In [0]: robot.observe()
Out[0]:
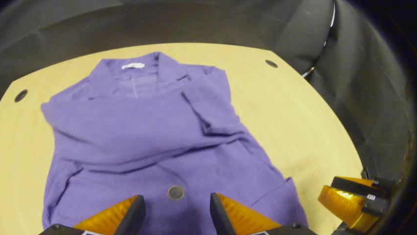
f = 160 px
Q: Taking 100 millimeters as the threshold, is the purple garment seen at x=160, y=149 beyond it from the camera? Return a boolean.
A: True
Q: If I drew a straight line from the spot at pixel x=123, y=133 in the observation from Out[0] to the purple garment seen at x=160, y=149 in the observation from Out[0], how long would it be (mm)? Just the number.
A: 57
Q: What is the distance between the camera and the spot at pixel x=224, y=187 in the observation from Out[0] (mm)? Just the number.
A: 198
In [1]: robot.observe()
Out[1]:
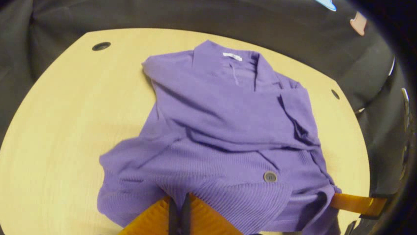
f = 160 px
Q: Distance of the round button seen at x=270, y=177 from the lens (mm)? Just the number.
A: 212
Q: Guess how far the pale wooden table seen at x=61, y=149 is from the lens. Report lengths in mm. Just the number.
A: 160
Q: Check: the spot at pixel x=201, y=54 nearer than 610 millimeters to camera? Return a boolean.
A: True
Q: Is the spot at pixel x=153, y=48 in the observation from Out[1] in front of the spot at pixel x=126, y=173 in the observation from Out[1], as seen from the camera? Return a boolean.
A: False
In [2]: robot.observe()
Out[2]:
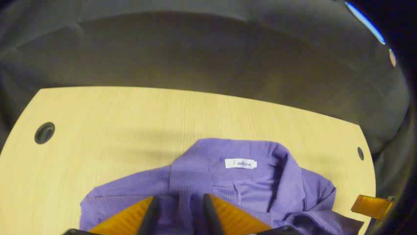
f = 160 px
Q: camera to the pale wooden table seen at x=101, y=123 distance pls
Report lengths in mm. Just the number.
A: 237
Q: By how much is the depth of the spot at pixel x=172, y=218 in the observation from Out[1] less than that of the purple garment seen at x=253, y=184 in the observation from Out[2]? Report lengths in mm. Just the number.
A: 120
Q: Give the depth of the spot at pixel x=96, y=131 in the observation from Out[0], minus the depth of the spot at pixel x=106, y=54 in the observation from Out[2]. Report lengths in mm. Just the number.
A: -83
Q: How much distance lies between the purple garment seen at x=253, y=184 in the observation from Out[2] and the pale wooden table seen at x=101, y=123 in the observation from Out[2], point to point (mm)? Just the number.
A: 284
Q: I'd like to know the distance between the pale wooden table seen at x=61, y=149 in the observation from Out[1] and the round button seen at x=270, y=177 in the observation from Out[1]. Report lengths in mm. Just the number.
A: 330
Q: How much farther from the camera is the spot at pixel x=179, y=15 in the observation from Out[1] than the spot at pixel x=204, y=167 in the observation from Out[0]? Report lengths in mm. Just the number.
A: 218
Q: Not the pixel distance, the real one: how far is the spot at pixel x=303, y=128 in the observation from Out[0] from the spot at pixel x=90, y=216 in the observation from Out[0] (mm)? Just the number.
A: 474
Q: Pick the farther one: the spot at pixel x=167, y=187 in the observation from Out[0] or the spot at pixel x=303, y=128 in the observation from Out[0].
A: spot at pixel x=303, y=128 in the observation from Out[0]
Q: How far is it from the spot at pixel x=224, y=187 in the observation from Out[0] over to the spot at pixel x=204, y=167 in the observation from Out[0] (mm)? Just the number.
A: 44
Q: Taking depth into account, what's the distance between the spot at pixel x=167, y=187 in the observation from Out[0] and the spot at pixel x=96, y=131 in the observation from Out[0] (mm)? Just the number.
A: 131
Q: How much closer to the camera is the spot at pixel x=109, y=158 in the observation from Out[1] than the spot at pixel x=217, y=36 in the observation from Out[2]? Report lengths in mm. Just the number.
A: 77
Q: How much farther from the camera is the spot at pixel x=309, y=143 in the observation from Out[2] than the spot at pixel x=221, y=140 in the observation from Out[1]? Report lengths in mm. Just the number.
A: 103
